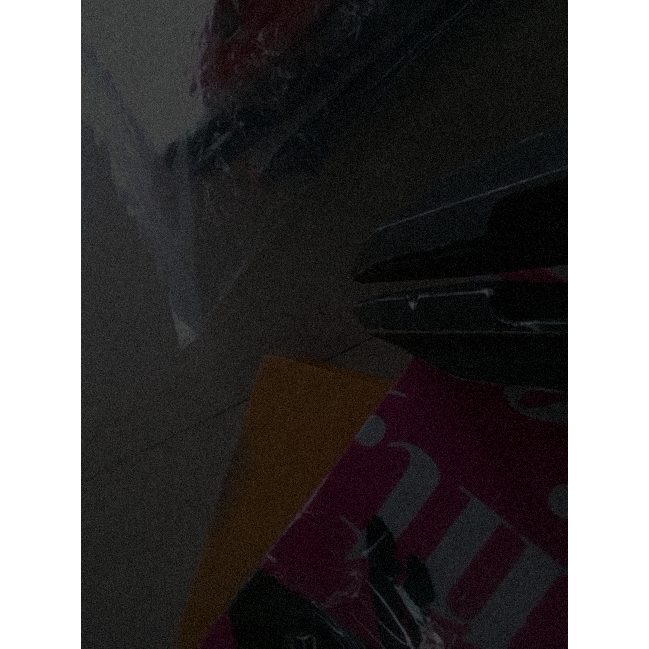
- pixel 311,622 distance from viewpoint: 0.088 m.
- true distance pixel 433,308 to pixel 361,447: 0.041 m.
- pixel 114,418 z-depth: 0.164 m.
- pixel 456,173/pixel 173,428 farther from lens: Pixel 173,428.
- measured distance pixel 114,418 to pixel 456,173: 0.159 m.
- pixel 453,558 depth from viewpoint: 0.084 m.
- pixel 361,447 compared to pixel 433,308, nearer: Pixel 433,308.
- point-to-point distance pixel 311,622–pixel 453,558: 0.034 m.
